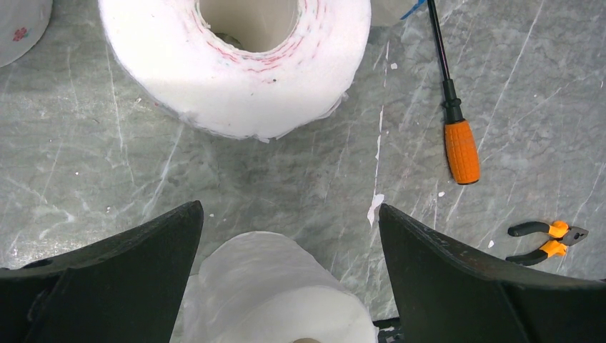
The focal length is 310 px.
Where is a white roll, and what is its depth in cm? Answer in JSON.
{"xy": [255, 89], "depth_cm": 12.9}
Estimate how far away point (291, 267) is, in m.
0.189
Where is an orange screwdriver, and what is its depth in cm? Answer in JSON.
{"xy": [462, 151], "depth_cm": 30.1}
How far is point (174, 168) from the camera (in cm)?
22.9
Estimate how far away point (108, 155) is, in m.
0.213
